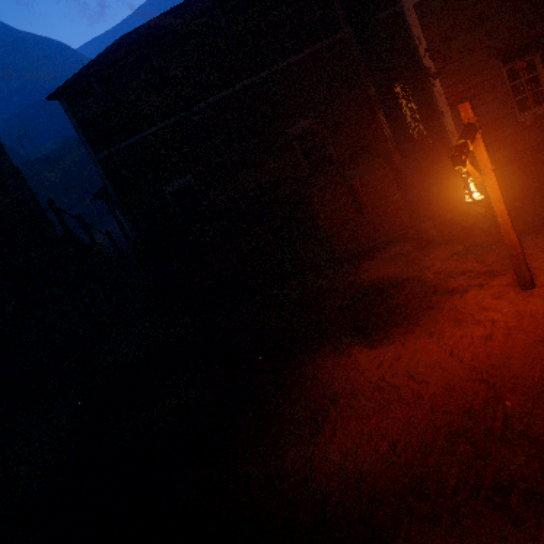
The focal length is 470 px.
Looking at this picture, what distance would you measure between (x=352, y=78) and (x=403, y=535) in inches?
414

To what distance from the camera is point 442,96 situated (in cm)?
1004

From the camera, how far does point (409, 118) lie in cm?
1280

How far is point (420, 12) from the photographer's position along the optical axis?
9.35 metres

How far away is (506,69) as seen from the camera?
392 inches

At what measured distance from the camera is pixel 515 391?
276 inches

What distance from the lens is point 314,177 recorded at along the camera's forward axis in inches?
532

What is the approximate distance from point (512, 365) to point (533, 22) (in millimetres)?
6872

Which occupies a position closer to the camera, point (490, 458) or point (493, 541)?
point (493, 541)

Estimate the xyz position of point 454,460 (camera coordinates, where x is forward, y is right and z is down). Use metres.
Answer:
(6.46, 2.15, 2.22)

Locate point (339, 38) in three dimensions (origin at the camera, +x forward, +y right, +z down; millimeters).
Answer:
(12060, 1750, -6242)

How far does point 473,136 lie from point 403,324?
3.59 m

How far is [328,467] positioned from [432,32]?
834 cm

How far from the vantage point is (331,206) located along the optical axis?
11791 millimetres

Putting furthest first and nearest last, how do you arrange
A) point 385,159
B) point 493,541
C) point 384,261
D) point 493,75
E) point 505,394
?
point 385,159 > point 384,261 > point 493,75 > point 505,394 > point 493,541

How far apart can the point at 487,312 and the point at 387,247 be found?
3.78 meters

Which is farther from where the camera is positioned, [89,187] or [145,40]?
[89,187]

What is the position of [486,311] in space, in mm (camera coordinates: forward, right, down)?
(8598, 3496, 561)

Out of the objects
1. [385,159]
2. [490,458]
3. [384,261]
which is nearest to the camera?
[490,458]

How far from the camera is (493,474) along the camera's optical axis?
6128mm

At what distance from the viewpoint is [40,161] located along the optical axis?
39766mm

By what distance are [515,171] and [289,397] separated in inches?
278
